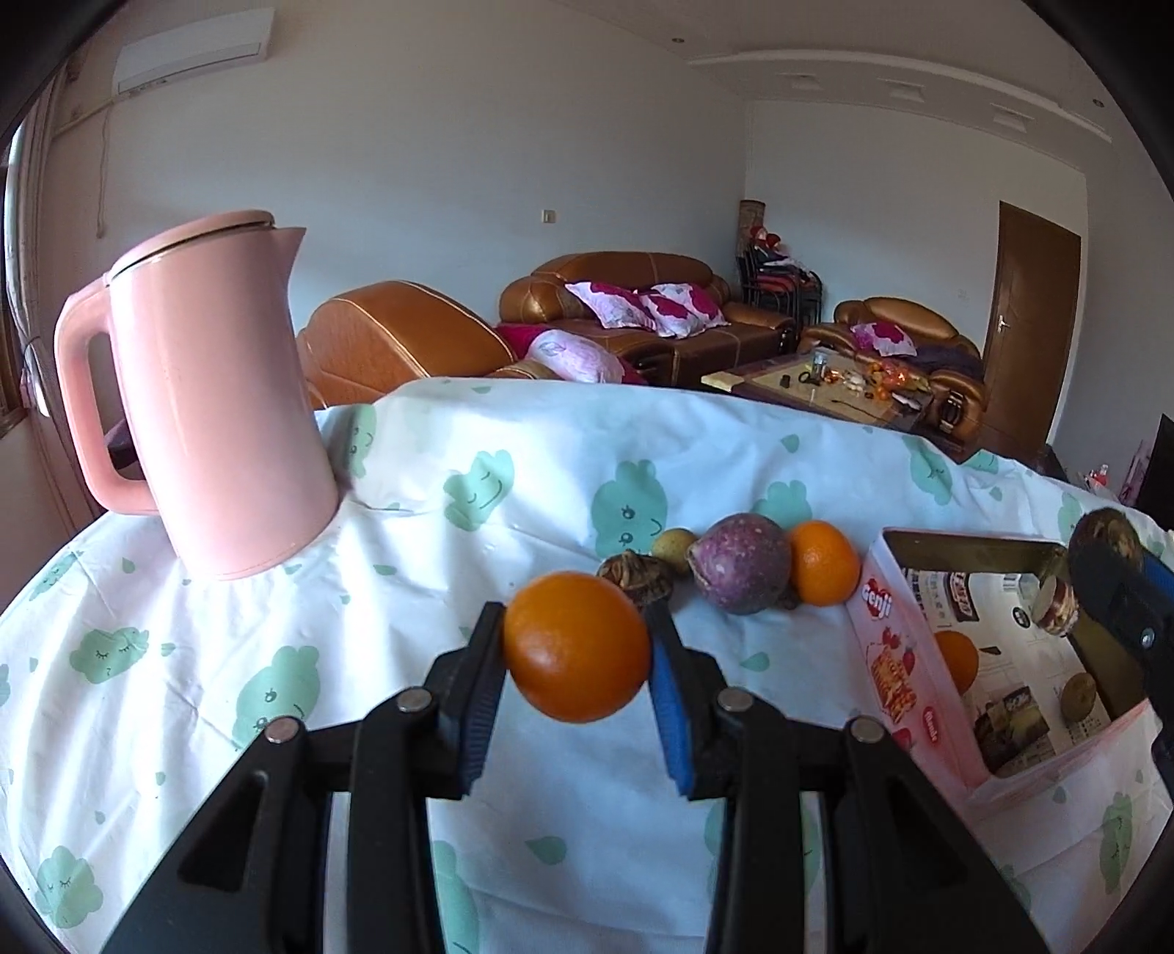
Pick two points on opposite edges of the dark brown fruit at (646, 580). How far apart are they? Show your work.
Actual size ≈ 3.2 cm
Edge pixels: (615, 555), (666, 597)
Size in the image = sqrt((666 - 615)^2 + (597 - 555)^2) = 66 px
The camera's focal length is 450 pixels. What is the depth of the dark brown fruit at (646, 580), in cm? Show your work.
Depth = focal length * actual size / size in the image = 450 * 3.2 / 66 = 21.8 cm
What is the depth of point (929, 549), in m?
0.196
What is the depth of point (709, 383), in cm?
160.2
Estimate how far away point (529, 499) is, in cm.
27.0
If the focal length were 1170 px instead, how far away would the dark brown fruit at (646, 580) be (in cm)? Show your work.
Depth = focal length * actual size / size in the image = 1170 * 3.2 / 66 = 56.7 cm
